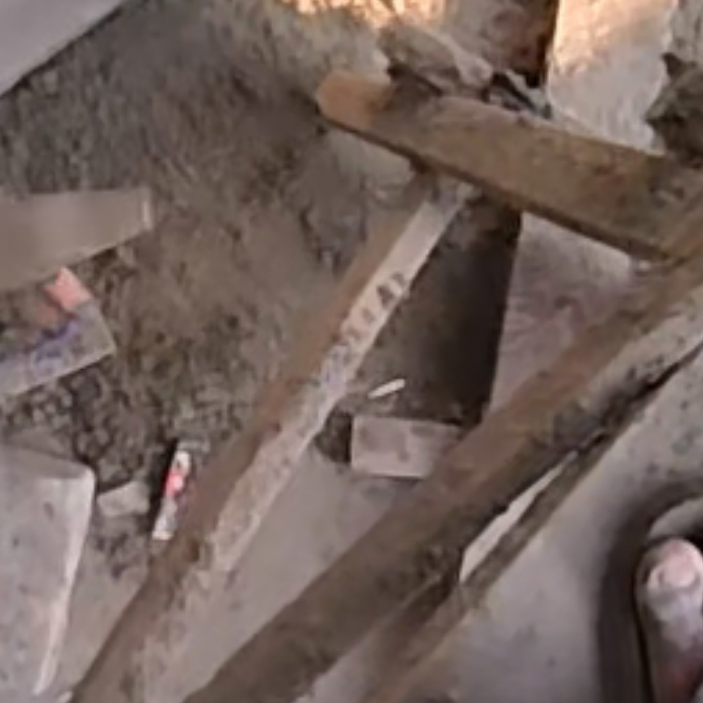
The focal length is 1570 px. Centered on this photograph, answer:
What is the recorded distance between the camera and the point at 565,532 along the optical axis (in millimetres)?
735

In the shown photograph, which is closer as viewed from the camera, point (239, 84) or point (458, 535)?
point (458, 535)

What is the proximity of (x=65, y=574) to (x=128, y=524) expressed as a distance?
100 millimetres

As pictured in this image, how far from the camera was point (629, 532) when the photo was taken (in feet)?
2.380

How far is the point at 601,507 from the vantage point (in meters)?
0.731

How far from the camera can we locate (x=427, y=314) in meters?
1.741

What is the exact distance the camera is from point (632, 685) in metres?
0.728

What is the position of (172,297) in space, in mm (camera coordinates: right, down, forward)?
(-196, -60, 1724)

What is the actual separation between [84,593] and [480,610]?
1.061m

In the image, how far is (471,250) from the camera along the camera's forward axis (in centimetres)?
171.2

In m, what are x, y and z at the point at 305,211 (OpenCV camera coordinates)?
(-0.050, -0.155, 1.729)

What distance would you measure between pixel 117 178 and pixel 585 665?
43.58 inches

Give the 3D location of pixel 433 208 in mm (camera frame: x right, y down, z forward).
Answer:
(65, -114, 1245)

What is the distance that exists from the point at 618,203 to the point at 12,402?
1.025 m

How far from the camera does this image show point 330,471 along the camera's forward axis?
5.586 ft

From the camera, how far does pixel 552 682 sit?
735 mm

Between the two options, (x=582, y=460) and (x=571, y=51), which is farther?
(x=571, y=51)

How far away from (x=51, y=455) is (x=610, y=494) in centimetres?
106.1

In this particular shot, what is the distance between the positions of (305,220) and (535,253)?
26.1 cm

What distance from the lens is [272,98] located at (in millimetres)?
1724
